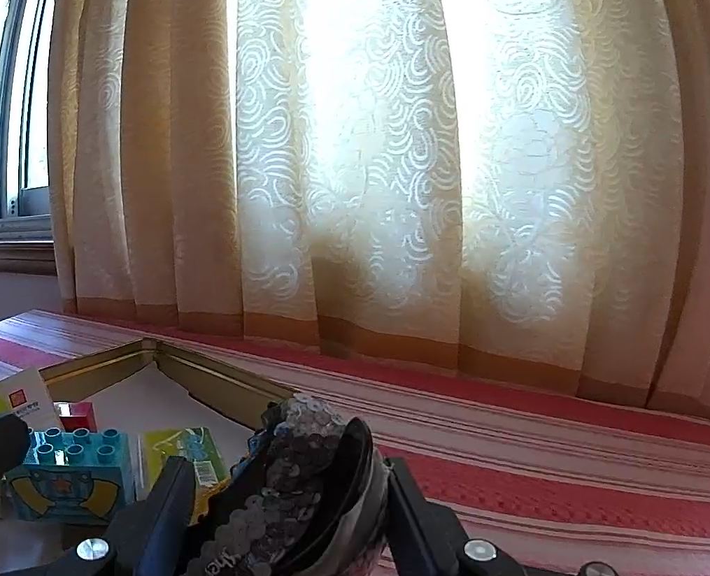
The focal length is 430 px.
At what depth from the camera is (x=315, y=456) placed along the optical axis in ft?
0.34

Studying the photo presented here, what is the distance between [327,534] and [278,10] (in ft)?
1.62

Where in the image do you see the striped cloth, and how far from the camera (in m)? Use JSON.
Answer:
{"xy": [592, 502], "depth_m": 0.259}

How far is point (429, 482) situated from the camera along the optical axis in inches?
10.85

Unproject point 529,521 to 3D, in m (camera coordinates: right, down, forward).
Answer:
(0.122, 0.147, 0.238)

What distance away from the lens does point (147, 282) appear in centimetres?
51.3

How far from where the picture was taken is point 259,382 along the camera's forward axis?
0.30 metres

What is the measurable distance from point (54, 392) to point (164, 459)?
137 millimetres

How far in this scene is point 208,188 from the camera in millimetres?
463

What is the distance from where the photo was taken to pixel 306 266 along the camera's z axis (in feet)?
1.55

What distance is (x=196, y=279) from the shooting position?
49.9 centimetres

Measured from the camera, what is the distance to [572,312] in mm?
426

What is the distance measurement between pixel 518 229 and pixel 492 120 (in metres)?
0.12

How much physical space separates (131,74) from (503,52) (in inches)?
16.98

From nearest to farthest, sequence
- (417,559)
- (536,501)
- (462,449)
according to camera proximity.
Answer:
(417,559) → (536,501) → (462,449)

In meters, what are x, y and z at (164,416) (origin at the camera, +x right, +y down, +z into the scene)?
(-0.147, 0.098, 0.299)

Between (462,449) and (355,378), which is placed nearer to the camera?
(462,449)

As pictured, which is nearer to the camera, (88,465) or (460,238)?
(88,465)
